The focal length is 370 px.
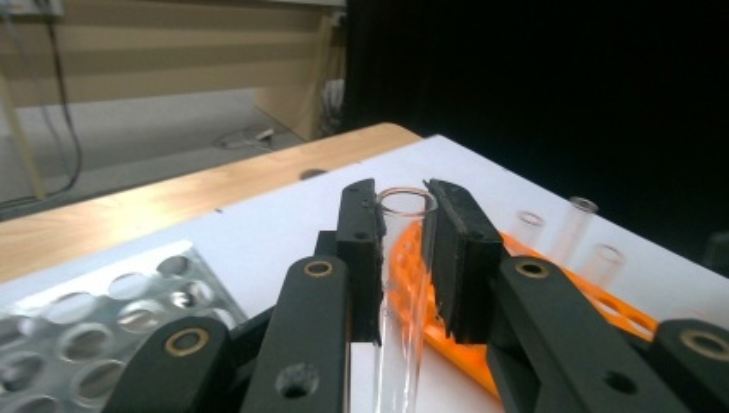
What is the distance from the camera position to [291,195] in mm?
408

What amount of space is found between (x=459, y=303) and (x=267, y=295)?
0.239 m

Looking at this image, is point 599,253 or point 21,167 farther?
point 21,167

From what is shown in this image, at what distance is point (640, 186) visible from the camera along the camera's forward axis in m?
0.929

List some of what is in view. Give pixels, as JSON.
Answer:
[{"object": "clear glass test tube", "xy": [401, 284]}]

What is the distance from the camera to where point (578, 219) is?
0.266 metres

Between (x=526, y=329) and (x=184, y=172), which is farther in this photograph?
(x=184, y=172)

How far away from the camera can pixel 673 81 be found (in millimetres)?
839

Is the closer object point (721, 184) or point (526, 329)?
point (526, 329)

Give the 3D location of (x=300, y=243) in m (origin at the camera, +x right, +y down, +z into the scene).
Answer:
(-0.060, 0.034, 0.348)

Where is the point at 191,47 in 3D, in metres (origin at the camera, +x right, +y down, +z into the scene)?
(-0.635, -0.587, 1.367)

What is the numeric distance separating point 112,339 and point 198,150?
1.751 m

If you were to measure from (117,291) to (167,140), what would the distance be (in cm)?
183.4

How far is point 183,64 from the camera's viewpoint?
1.378m

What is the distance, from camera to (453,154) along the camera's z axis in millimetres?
570

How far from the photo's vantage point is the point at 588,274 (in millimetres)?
229

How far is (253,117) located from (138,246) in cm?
190.1

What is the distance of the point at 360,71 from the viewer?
1390 mm
